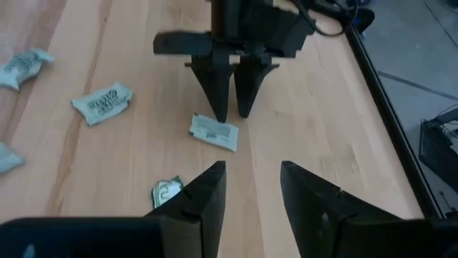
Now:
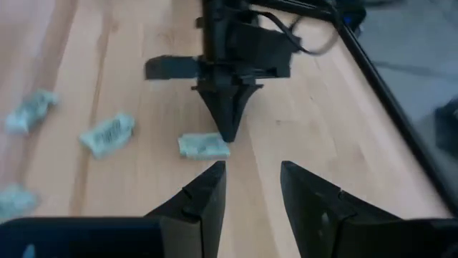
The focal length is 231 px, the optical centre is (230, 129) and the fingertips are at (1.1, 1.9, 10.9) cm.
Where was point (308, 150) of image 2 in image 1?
[301, 145]
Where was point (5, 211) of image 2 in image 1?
out of view
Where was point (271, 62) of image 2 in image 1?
[284, 44]
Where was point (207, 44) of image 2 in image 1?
[216, 20]
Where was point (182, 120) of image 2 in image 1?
[180, 98]
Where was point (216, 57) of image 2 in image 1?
[227, 35]
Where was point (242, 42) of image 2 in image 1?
[257, 20]
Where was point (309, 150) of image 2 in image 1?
[303, 145]
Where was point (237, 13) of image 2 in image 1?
out of view
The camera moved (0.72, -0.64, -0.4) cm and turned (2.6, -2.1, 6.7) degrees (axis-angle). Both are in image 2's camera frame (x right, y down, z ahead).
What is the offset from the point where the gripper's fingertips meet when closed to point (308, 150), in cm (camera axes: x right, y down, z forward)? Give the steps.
Match in image 1: (301, 145)
Lens distortion: small
Corrected for the turn = (301, 145) rotated by (-2.6, 2.1, -6.7) degrees = (313, 147)
Parallax in x = 313 − 308 = 5 px, too small to triangulate
Depth ≈ 33.1 cm
Right of the camera = (x − centre x) × depth / focal length = (308 − 230) × 33.1 / 231 = 11.2 cm
Down from the camera = (y − centre y) × depth / focal length = (150 − 129) × 33.1 / 231 = 3.0 cm
Offset = (right, down, depth) − fingertips = (11.2, 3.0, 33.1) − (1.1, 1.9, 10.9) = (10.1, 1.1, 22.2) cm
Between the fingers? no
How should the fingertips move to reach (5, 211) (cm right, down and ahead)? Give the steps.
Match in image 1: out of view, so can't triangulate
Depth ≈ 18.8 cm
Right of the camera ≈ -18.6 cm
Down from the camera ≈ 6.7 cm
Offset = (right, down, depth) − fingertips = (-18.6, 6.7, 18.8) − (1.1, 1.9, 10.9) = (-19.7, 4.8, 7.9) cm
Between the fingers? no
